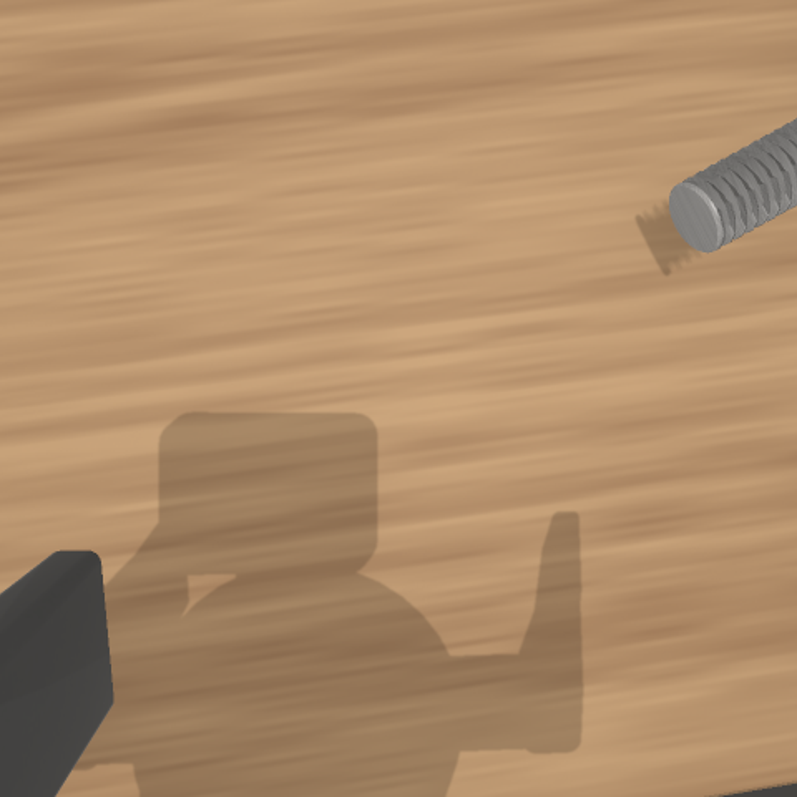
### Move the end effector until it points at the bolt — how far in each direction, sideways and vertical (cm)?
right by 8.6 cm, up by 7.2 cm

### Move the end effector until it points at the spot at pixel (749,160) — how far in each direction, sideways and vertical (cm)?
right by 7.8 cm, up by 7.4 cm

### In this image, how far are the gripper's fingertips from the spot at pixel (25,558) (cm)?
14.8 cm

